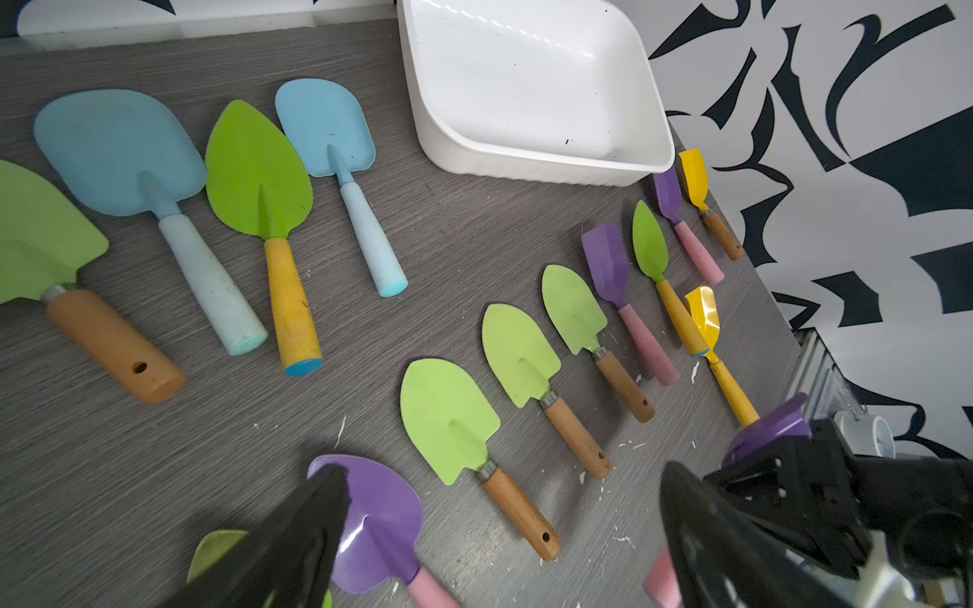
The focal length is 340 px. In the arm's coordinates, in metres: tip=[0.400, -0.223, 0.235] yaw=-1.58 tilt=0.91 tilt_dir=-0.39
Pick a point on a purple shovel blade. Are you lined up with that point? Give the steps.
Purple shovel blade: at (383, 524)
Spot straight below the gripper: (382, 447)
Offset right in the image: about 0.004 m
Offset up in the image: about -0.051 m
Image right, in the arm's axes = (cos(yaw), sin(yaw)) = (cos(-1.58), sin(-1.58)) = (-0.009, -1.000)
Image up, in the arm's axes = (-sin(yaw), cos(yaw)) = (1.000, -0.009)
Move = offset right * image right + offset up * image up = 0.004 * (-0.009, -1.000) + (-0.051) * (1.000, -0.009) = (-0.051, -0.004) m
Goal = tip + move = (0.400, -0.223) + (-0.051, -0.004) = (0.349, -0.227) m
Distance to move = sqrt((-0.051)^2 + (-0.004)^2) = 0.051 m
Lined up (within 0.02 m)? 0.051 >= 0.02, so no
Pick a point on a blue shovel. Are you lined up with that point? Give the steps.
Blue shovel: at (319, 110)
Spot straight below the gripper: (382, 447)
Offset right in the image: about -0.089 m
Offset up in the image: about 0.265 m
Image right, in the arm's axes = (cos(yaw), sin(yaw)) = (cos(-1.58), sin(-1.58)) = (-0.009, -1.000)
Image up, in the arm's axes = (-sin(yaw), cos(yaw)) = (1.000, -0.009)
Move = offset right * image right + offset up * image up = -0.089 * (-0.009, -1.000) + 0.265 * (1.000, -0.009) = (0.266, 0.087) m
Goal = tip + move = (0.400, -0.223) + (0.266, 0.087) = (0.666, -0.136) m
Distance to move = sqrt(0.266^2 + 0.087^2) = 0.280 m
Lined up (within 0.02 m)? 0.280 >= 0.02, so no
